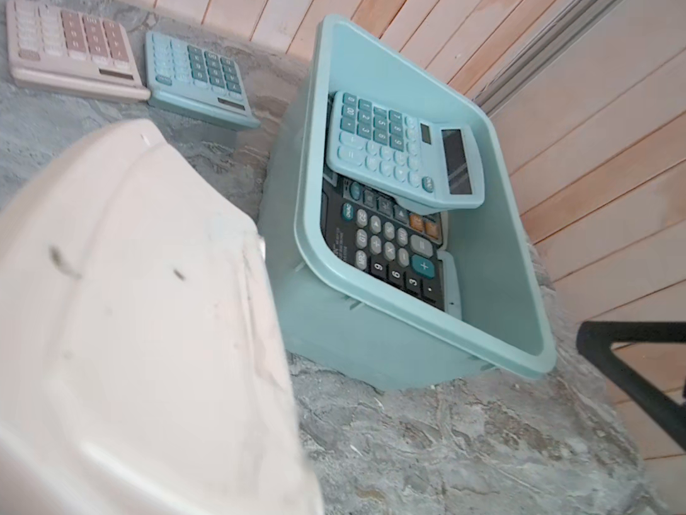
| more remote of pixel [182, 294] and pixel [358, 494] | Pixel [358, 494] |
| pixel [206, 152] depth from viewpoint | 42.8 cm |
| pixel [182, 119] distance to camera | 42.9 cm |
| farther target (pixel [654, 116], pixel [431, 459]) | Pixel [654, 116] |
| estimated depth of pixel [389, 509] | 36.9 cm |
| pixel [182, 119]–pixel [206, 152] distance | 4.4 cm |
